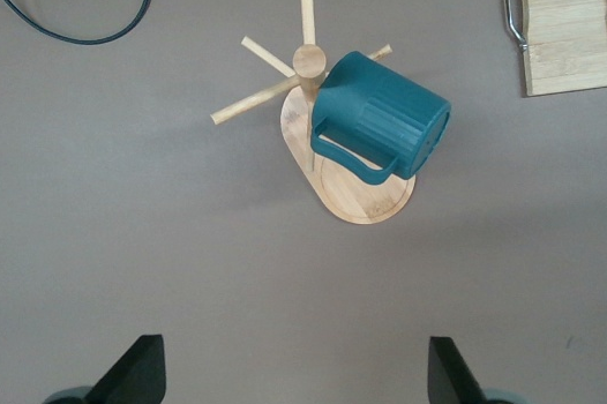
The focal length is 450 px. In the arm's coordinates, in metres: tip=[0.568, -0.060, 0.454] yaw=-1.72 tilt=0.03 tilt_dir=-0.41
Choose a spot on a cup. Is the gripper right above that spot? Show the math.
Cup: pixel (384, 121)
Where the gripper would land: (315, 220)
Gap right in the picture: about 0.063 m
Gap up in the picture: about 0.109 m
Picture right, in the arm's axes = (cos(yaw), sin(yaw)) = (cos(-1.72), sin(-1.72)) = (-0.149, -0.989)
Picture up, in the arm's axes = (-sin(yaw), cos(yaw)) = (0.989, -0.149)
Move = gap right * picture right + gap up * picture up = 0.063 * (-0.149, -0.989) + 0.109 * (0.989, -0.149) = (0.098, -0.079) m
Target = tip + move = (0.568, -0.060) + (0.098, -0.079) = (0.666, -0.139) m
Distance to move = sqrt(0.098^2 + (-0.079)^2) = 0.126 m
Lined up (within 0.02 m)? 0.126 >= 0.02, so no
